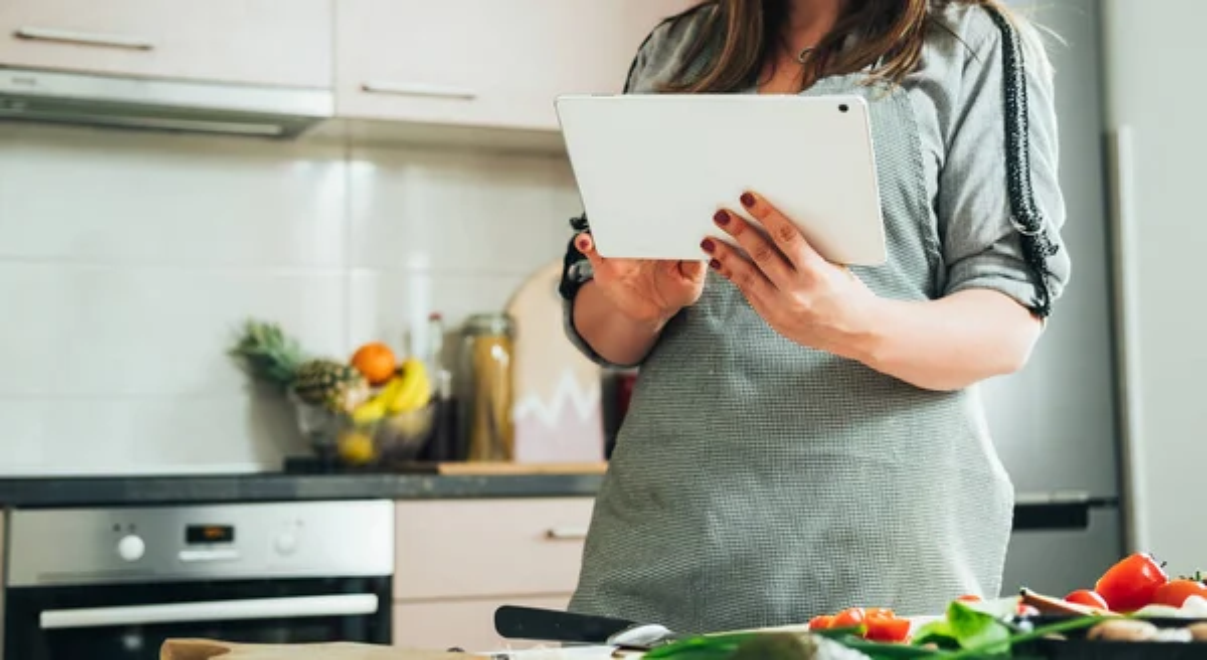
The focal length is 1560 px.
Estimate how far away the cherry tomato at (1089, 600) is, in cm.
85.4
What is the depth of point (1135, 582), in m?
0.902
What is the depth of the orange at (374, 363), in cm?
271.5
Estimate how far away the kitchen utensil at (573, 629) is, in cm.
97.3
